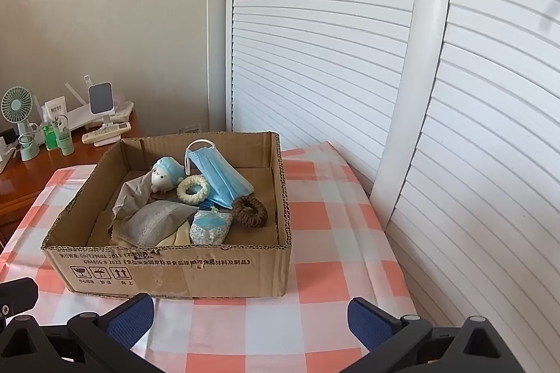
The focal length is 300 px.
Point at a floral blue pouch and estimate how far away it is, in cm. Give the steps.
Pixel: (209, 228)
Endpoints: (190, 226), (230, 226)
Size in pixels = 230 - 190 = 40 px
True size ≈ 4.5 cm
Distance from the camera = focal length · true size / size in pixels = 300 · 4.5 / 40 = 33.8 cm
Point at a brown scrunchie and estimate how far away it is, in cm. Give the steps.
Pixel: (250, 212)
Endpoints: (232, 214), (266, 209)
Size in pixels = √((266 - 232)² + (214 - 209)²) = 34 px
True size ≈ 4.2 cm
Distance from the camera = focal length · true size / size in pixels = 300 · 4.2 / 34 = 37.1 cm
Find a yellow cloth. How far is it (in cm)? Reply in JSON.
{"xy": [177, 238], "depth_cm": 33.7}
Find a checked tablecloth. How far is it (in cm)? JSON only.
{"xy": [327, 234], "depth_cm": 38.4}
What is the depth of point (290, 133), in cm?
70.7
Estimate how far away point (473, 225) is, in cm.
29.0
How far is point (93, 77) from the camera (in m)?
0.79
